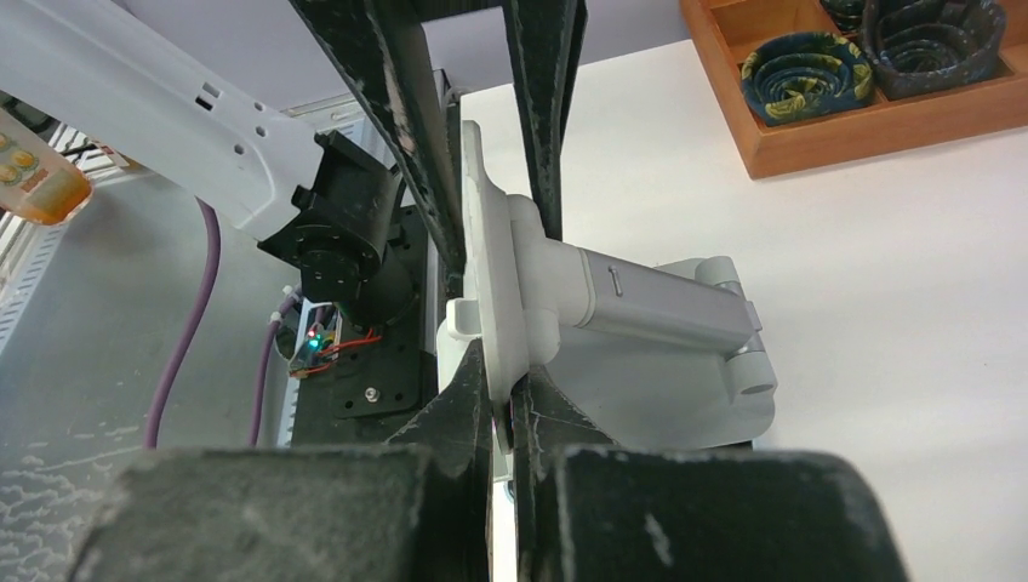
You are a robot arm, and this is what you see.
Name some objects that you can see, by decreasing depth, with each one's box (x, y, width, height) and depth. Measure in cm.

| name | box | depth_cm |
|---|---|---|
| orange juice bottle | [0, 109, 92, 117] | 57.8 |
| wooden tray | [679, 0, 349, 179] | 48.6 |
| rolled dark patterned tie | [741, 33, 132, 93] | 41.5 |
| rolled dark patterned tie | [861, 0, 145, 99] | 39.6 |

